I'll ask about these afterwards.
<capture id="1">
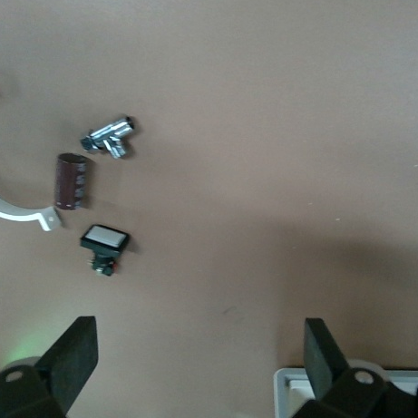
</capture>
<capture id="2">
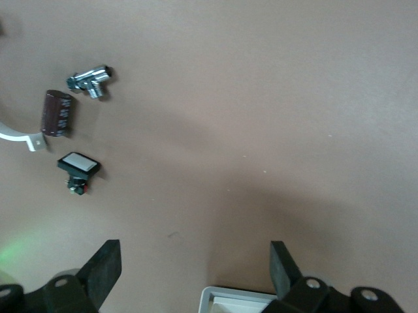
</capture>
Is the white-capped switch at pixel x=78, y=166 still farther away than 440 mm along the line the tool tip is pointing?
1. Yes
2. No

2

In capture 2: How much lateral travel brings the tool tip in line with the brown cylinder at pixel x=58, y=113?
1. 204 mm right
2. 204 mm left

2

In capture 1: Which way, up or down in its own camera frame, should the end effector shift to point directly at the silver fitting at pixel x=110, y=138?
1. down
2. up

2

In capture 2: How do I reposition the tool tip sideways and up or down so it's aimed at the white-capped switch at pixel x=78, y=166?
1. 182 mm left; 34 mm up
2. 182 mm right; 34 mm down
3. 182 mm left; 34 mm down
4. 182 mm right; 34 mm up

1

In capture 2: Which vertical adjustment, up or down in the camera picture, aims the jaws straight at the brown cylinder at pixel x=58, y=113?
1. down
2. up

2

